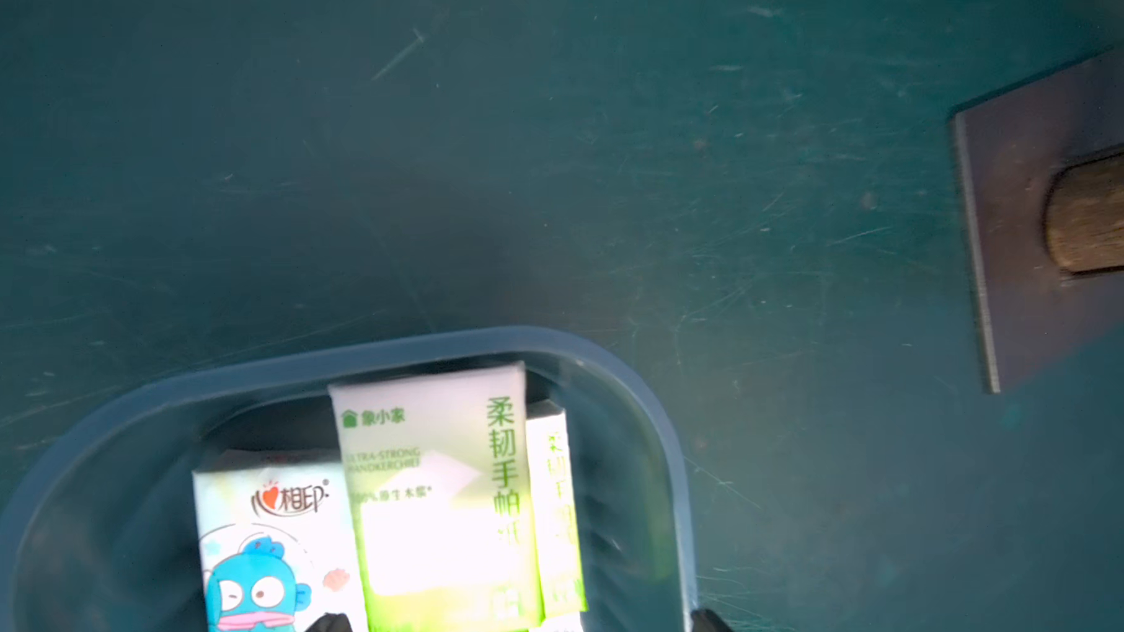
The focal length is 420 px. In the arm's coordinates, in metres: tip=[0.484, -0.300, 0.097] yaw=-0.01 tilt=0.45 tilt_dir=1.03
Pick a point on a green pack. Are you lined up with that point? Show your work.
Green pack: at (437, 506)
Where the gripper would land: (501, 561)
Offset right in the picture: about -0.017 m
Offset up in the picture: about 0.016 m
Picture right, in the arm's axes = (cos(yaw), sin(yaw)) = (cos(-0.01), sin(-0.01)) = (1.000, -0.010)
Picture up, in the arm's axes = (-sin(yaw), cos(yaw)) = (0.010, 1.000)
Move = offset right * picture right + offset up * picture up = -0.017 * (1.000, -0.010) + 0.016 * (0.010, 1.000) = (-0.017, 0.016) m
New position = tip + move = (0.484, -0.300) + (-0.017, 0.016) = (0.467, -0.284) m
Length of the move = sqrt((-0.017)^2 + 0.016^2) = 0.023 m
Lined up (within 0.02 m)? 0.023 >= 0.02, so no
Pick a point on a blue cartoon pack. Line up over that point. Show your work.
Blue cartoon pack: at (263, 558)
Where the gripper would land: (501, 561)
Offset right in the picture: about -0.071 m
Offset up in the picture: about -0.007 m
Picture right, in the arm's axes = (cos(yaw), sin(yaw)) = (cos(-0.01), sin(-0.01)) = (1.000, -0.010)
Picture up, in the arm's axes = (-sin(yaw), cos(yaw)) = (0.010, 1.000)
Move = offset right * picture right + offset up * picture up = -0.071 * (1.000, -0.010) + (-0.007) * (0.010, 1.000) = (-0.071, -0.006) m
New position = tip + move = (0.484, -0.300) + (-0.071, -0.006) = (0.413, -0.306) m
Length of the move = sqrt((-0.071)^2 + (-0.006)^2) = 0.071 m
Lined up already (within 0.02 m)? 0.071 >= 0.02, so no
